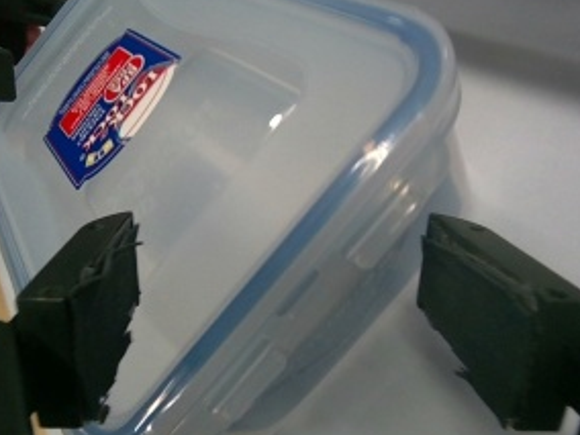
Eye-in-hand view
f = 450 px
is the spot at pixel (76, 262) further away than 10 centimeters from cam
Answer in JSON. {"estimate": false}
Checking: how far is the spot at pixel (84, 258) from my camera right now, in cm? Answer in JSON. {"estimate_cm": 7.5}
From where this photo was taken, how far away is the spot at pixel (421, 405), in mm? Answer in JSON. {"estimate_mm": 131}
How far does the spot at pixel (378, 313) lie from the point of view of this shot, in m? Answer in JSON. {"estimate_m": 0.147}
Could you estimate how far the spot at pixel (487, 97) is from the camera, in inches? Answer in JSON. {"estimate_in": 6.3}
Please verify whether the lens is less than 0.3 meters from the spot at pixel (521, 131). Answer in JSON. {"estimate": true}
